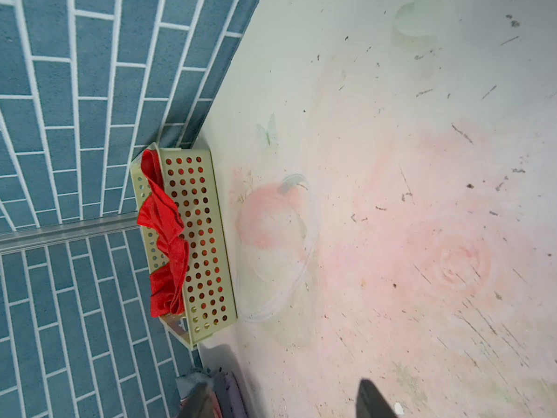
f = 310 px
Prompt: gripper has to go right for the pale yellow perforated basket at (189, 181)? (yes/no)
Response: no

Prompt: How far must the end effector move forward until its tips are level with the pale yellow perforated basket?
Response: approx. 38.3 centimetres

